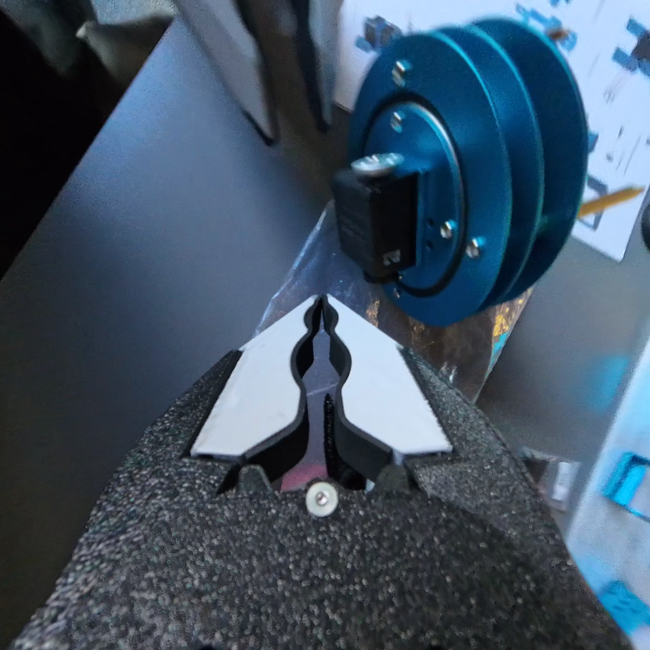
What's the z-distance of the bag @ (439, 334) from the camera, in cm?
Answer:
Close to 20.4 cm.
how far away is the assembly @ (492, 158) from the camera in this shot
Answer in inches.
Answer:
I'd estimate 3.2 in.
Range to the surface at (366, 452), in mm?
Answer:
I'd estimate 69 mm.
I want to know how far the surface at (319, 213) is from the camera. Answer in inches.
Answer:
Close to 7.3 in.
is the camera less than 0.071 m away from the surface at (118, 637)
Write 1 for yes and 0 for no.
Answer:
1
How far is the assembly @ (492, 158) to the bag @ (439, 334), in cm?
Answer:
It's about 14.0 cm.
